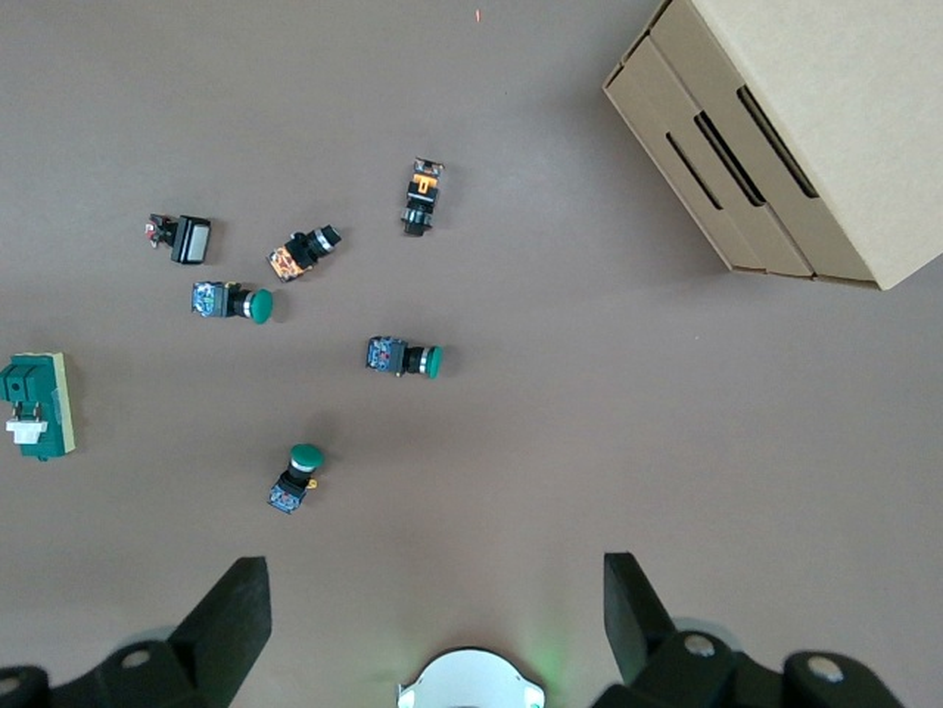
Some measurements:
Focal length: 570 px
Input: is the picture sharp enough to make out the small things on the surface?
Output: yes, it's reasonably clear, though the finest details are a bit soft.
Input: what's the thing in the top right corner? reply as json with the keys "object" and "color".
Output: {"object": "box-like item with slots in its side", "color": "beige"}
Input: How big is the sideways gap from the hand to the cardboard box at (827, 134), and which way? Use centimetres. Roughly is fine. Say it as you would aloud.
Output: Twenty-four centimetres right.
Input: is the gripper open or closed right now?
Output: it's open, with a wide gap between the two black fingers.
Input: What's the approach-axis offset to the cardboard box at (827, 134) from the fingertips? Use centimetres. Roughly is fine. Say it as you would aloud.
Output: Twenty-one centimetres.
